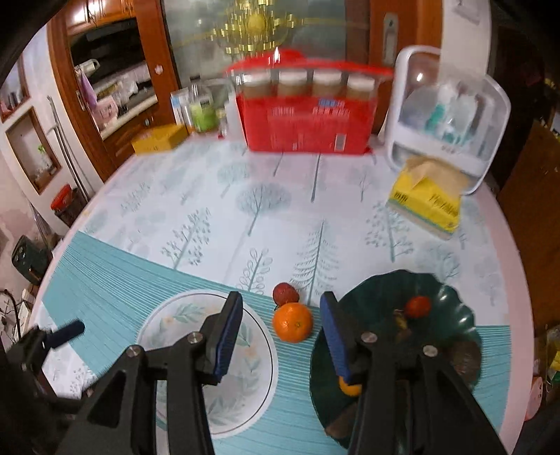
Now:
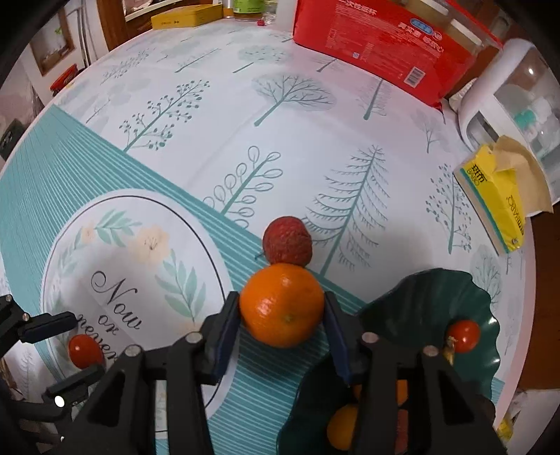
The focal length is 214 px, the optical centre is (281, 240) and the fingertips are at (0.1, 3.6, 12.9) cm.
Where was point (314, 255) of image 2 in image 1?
[301, 296]
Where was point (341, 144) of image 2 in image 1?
[300, 228]
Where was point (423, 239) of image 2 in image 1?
[368, 262]
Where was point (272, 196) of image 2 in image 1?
[271, 274]
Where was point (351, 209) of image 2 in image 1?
[315, 265]
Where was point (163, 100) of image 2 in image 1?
[183, 229]
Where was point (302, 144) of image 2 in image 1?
[278, 238]
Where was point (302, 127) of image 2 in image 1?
[276, 225]
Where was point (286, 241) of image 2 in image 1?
[284, 295]
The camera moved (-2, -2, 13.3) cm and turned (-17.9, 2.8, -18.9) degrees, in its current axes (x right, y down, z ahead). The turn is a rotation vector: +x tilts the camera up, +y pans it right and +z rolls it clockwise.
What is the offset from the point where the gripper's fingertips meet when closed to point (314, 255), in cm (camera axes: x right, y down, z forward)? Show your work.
In image 1: (301, 296)
Lens distortion: small
Without the rotation = (301, 296) rotated by (17.9, -2.8, 18.9) degrees = (282, 231)
Disparity in x = 282 - 314 = -32 px
Pixels from centre = 282 - 281 = 1 px
Depth = (focal length · move right - pixels from centre · move ahead) / disparity = (214 · (-2) - 1 · 13.3) / (-32) = (-428 - 13.3) / (-32) = -441.3 / (-32) = 13.8 cm
Right of the camera = (x - centre x) · depth / focal length = (314 - 281) · 13.8 / 214 = 2.1 cm
Down from the camera = (y - centre y) · depth / focal length = (255 - 240) · 13.8 / 214 = 1.0 cm
From the fingertips = (right, down, depth) - fingertips = (2.1, 1.0, 13.8) - (0.1, 3.6, 12.9) = (2.0, -2.6, 0.9) cm
Between the fingers? no
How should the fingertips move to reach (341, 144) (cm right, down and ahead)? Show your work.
In image 1: (300, 228)
Lens distortion: too large to triangulate
Estimated depth ≈ 18.0 cm
Right of the camera ≈ 5.6 cm
Down from the camera ≈ -9.0 cm
From the fingertips = (right, down, depth) - fingertips = (5.6, -9.0, 18.0) - (0.1, 3.6, 12.9) = (5.5, -12.6, 5.1) cm
Between the fingers? no
